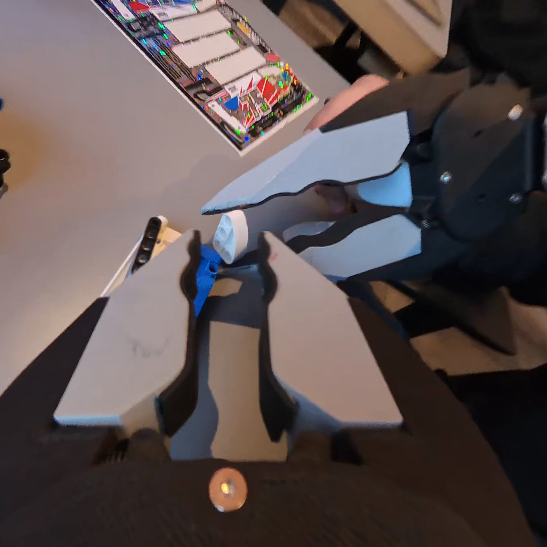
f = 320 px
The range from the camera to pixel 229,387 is 184 mm.
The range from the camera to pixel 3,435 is 55 mm.
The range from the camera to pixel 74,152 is 179 mm.
